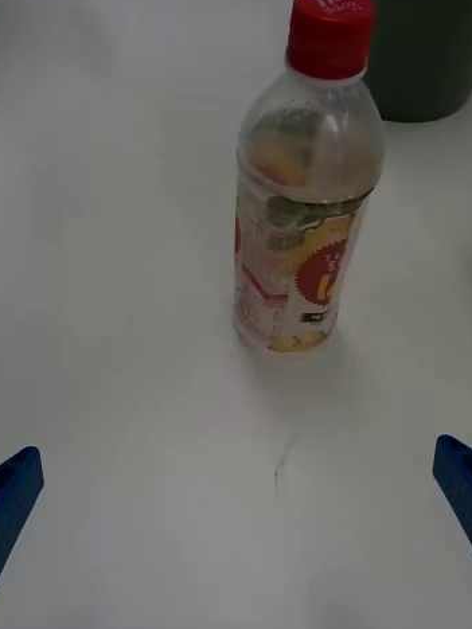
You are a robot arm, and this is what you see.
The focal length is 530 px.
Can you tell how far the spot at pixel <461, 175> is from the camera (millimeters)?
446 millimeters
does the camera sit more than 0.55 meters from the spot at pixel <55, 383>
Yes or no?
no
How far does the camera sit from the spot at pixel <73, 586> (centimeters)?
25.6 centimeters
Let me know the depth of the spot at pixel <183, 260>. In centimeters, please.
38.0 centimeters
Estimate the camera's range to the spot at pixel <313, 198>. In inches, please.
8.9 inches
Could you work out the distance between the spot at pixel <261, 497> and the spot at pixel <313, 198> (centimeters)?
16.2 centimeters
